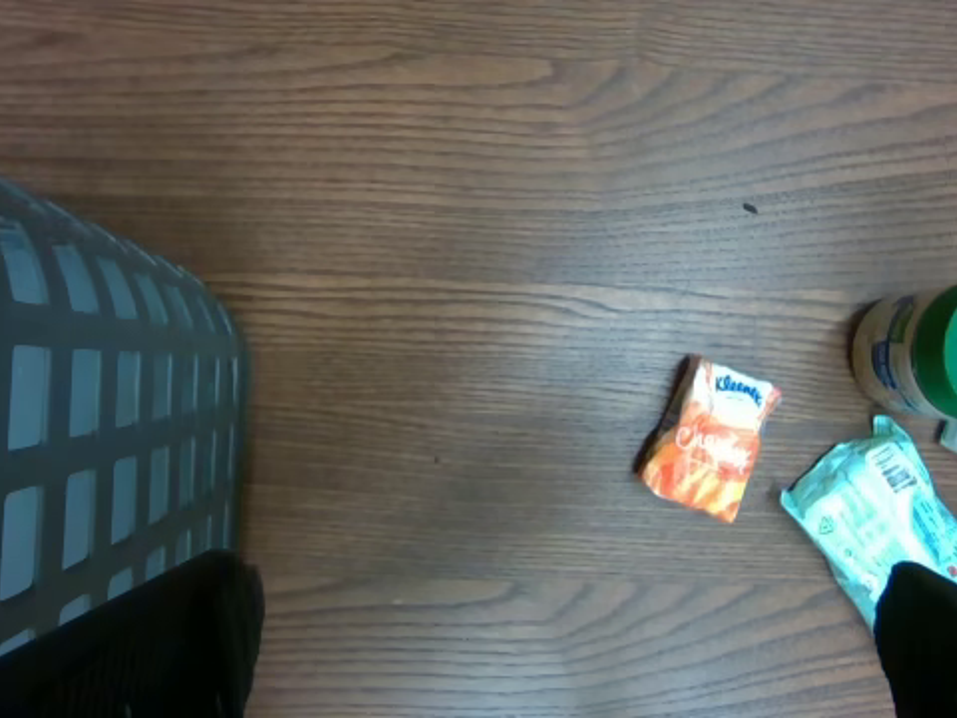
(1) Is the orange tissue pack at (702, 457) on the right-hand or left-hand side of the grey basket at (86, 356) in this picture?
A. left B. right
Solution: B
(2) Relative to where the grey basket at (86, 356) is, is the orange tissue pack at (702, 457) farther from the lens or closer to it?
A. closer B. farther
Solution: B
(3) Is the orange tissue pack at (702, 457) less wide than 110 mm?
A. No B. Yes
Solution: B
